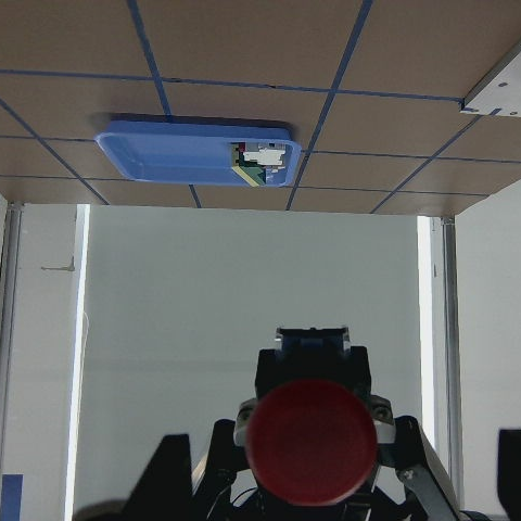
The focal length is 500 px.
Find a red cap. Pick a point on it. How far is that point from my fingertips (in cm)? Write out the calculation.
Where the fingertips would meet: at (341, 442), depth ≈ 16.0 cm
Red cap: at (309, 431), depth ≈ 14.8 cm
Forward = object depth − fingertip depth = 14.8 − 16.0 = -1.2 cm
Right of the fingertips ≈ -1.0 cm
Down from the fingertips ≈ -0.8 cm
Distance = √(forward² + right² + down²) = √((-1.2)² + (-1.0)² + (-0.8)²) = 1.8 cm
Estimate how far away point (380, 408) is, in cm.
22.4
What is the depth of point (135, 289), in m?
2.432
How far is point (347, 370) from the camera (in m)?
0.201
